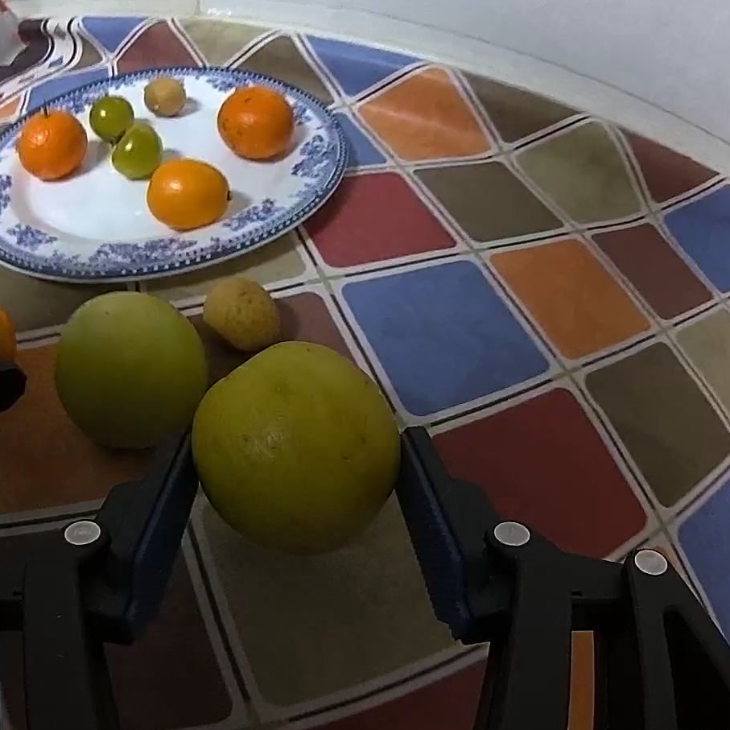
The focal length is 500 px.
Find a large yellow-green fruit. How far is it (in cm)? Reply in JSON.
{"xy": [295, 449], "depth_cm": 9.6}
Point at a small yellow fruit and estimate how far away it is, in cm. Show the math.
Pixel: (241, 311)
Edges: (224, 339), (263, 288)
Size in pixels = √((263 − 224)² + (339 − 288)²) = 64 px
Real size ≈ 2.3 cm
Depth = focal length × real size / size in pixels = 500 × 2.3 / 64 = 18.0 cm
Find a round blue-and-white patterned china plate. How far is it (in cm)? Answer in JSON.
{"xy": [89, 224], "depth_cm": 22.5}
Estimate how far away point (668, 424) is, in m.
0.163
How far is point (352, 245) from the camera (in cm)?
22.5
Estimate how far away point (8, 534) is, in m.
0.128
